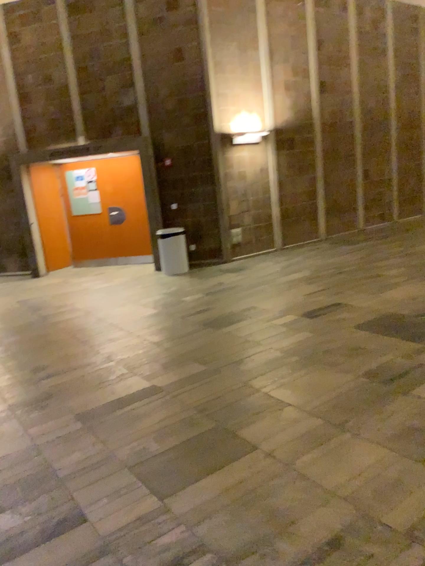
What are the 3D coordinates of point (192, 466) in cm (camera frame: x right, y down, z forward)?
(-10, 96, 237)

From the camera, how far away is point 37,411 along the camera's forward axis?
10.4 feet

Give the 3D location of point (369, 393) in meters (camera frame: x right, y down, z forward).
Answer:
(0.98, 0.73, 2.92)

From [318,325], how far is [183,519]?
258cm

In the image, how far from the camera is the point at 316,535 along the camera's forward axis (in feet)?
6.05

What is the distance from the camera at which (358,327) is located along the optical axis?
13.4 ft

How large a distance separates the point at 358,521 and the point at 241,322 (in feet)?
9.00

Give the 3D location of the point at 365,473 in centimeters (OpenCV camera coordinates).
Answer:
(71, 91, 218)

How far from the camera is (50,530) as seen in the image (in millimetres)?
2029

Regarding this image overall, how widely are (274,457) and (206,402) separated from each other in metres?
0.76

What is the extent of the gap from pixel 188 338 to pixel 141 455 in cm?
186

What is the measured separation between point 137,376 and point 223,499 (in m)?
1.63

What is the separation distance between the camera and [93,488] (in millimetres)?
2273

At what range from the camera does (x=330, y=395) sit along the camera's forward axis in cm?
296

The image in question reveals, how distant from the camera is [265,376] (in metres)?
3.36

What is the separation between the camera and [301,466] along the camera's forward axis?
2279mm

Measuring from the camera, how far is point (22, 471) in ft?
8.20
